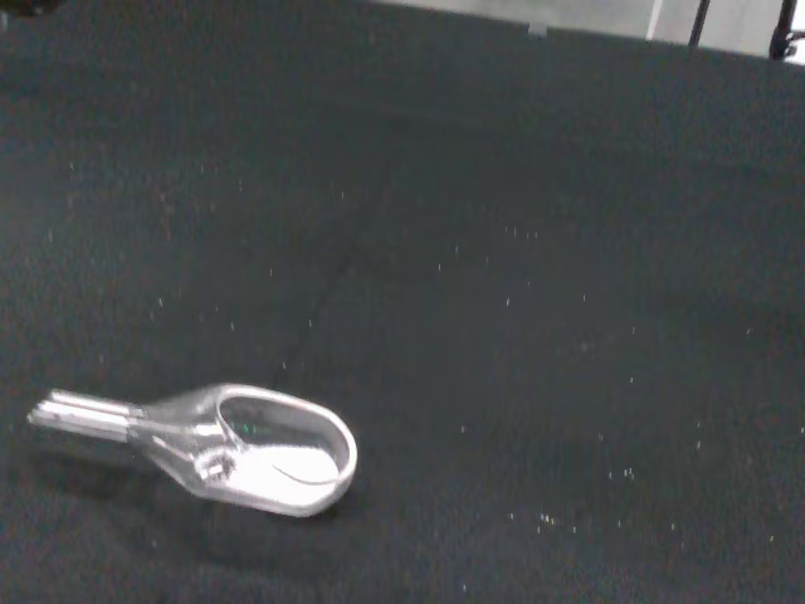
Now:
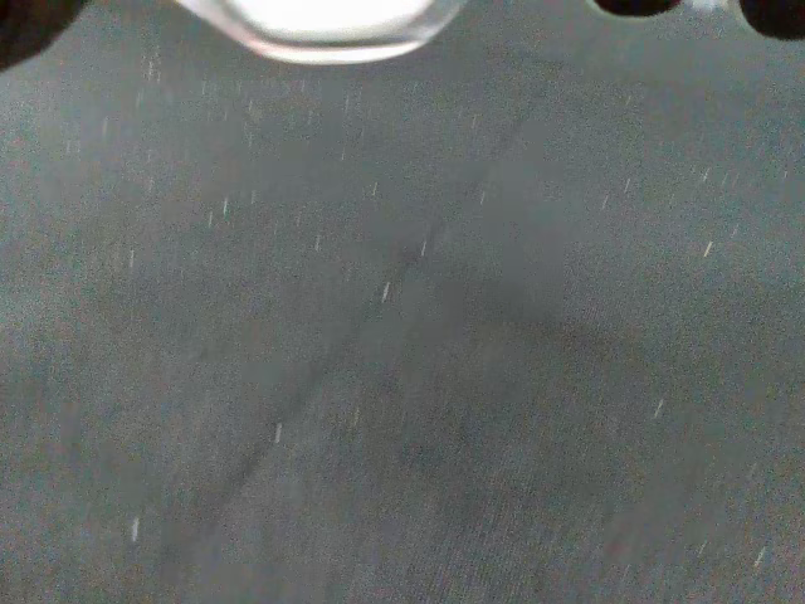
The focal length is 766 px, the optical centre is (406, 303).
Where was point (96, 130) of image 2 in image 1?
[47, 241]
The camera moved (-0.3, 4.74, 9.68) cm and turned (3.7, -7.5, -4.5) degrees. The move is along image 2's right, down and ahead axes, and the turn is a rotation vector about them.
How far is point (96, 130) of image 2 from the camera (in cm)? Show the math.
Match in image 1: (47, 241)
Lens distortion: small
Corrected for the turn = (47, 241) rotated by (-3.7, 7.5, 4.5) degrees = (168, 270)
Shift in y = 270 − 130 = 140 px
Pixels from centre = 270 − 303 = -33 px
Depth = (focal length × move down − pixels from centre × move ahead) / shift = (766 × 4.74 − (-33) × 9.68) / 140 = (3630.84 − (-319.44)) / 140 = 3950.28 / 140 = 28.2 cm
